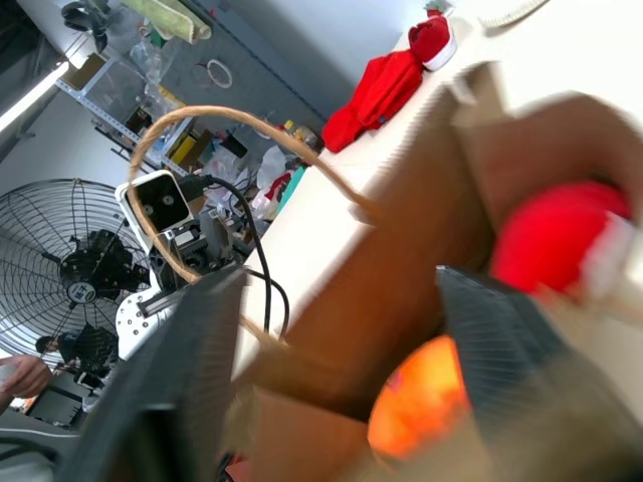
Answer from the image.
Along the camera's viewing axis, the red toy at (558, 236) is 18.4 cm out.
Along the camera's viewing axis, point (172, 184) is 31.1 cm out.
Along the camera's viewing axis, point (610, 359) is 17.1 cm out.
Along the camera's viewing axis, point (128, 365) is 6.7 cm out.
Along the camera's viewing axis, point (479, 432) is 7.9 cm out.
